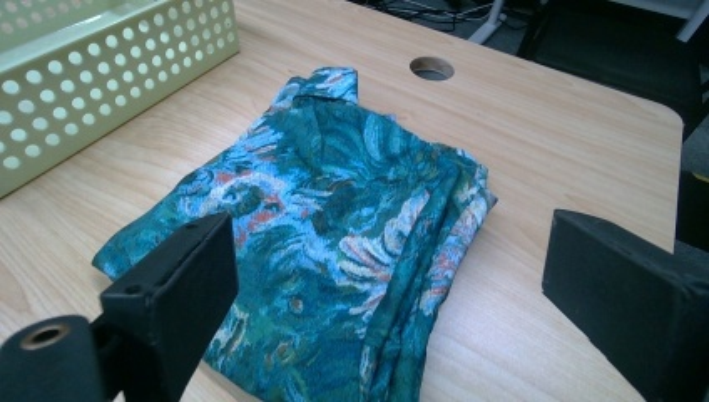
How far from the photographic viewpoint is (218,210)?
9.57 inches

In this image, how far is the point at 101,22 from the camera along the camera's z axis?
43.1cm

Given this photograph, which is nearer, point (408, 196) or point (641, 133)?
point (408, 196)

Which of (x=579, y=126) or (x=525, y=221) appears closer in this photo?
(x=525, y=221)

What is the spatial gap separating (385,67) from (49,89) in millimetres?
300

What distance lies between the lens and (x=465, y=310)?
0.233 m

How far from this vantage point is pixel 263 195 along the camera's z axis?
25.6 cm

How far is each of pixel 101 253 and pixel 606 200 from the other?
0.370 m

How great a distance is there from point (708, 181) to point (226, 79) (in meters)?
1.534

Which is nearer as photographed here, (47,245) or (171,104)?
(47,245)

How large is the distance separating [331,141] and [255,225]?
0.093 metres

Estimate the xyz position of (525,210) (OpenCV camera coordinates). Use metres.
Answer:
(0.136, 0.007, 0.287)

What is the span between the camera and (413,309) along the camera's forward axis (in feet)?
0.682

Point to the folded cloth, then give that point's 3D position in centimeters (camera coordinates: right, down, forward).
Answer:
(335,243), at (-1.2, 2.8, 23.8)

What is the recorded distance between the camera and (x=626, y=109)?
14.87 inches

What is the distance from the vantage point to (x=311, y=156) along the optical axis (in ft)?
0.932

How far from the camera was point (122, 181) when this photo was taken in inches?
11.22

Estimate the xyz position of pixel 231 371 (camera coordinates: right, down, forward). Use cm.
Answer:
(-6.5, 9.1, 19.3)
